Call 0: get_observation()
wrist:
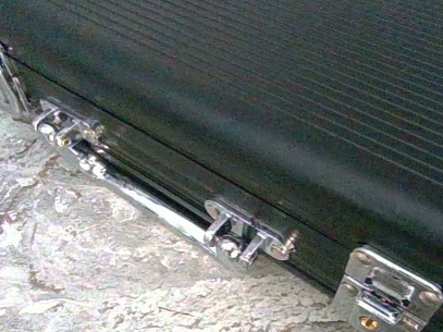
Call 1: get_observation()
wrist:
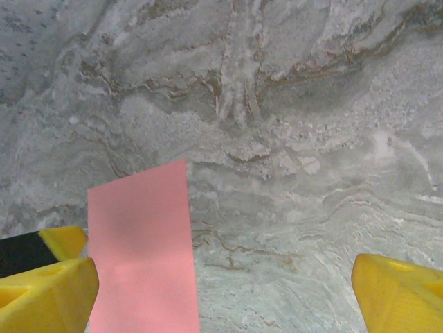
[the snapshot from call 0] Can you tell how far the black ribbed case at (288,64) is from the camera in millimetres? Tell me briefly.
Roughly 154 mm.
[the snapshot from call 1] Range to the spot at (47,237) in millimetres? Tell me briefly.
Approximately 187 mm.
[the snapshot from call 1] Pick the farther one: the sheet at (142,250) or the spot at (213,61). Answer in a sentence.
The sheet at (142,250) is deeper.
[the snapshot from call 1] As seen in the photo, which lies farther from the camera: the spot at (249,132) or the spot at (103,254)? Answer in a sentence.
The spot at (103,254) is the farther one.
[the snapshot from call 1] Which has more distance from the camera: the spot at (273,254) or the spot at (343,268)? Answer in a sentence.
The spot at (273,254) is more distant.
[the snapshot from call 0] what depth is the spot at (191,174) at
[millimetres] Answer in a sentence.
Its depth is about 156 mm.
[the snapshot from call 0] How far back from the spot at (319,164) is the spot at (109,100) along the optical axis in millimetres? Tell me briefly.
42 mm, approximately.
